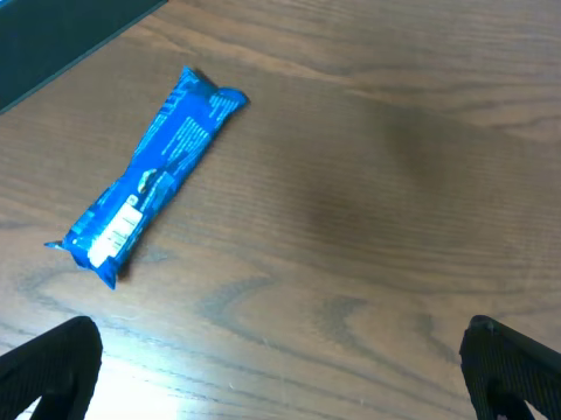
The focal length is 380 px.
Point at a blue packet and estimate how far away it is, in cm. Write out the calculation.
Position in the image: (98, 240)
Edges: (79, 267), (210, 83)
Span in the image = √((210 − 79)² + (267 − 83)²) = 226 px
Actual span ≈ 16.8 cm
Depth = focal length × actual span / span in the image = 380 × 16.8 / 226 = 28.2 cm
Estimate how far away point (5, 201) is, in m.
0.30
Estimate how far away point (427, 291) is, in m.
0.31
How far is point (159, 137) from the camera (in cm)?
28.0
